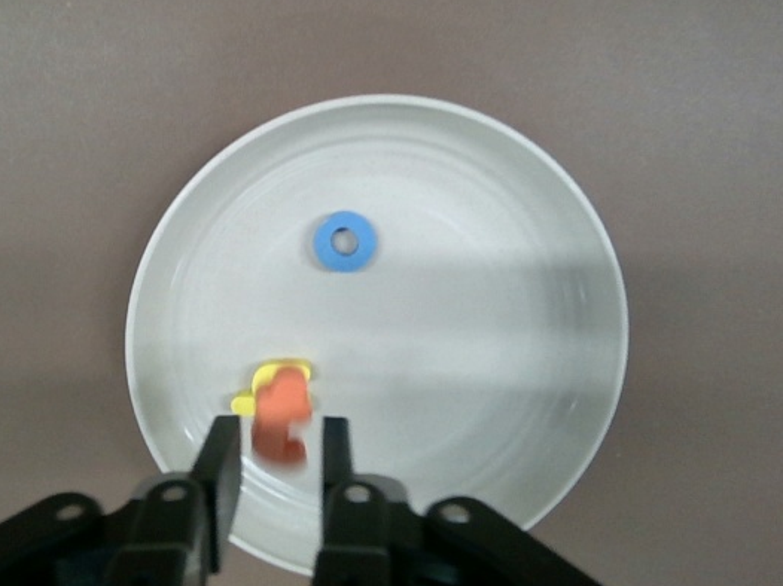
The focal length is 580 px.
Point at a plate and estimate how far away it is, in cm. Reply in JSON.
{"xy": [469, 350], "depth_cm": 24.9}
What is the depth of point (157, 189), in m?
0.238
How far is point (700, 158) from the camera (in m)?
0.247
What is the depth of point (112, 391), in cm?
24.8
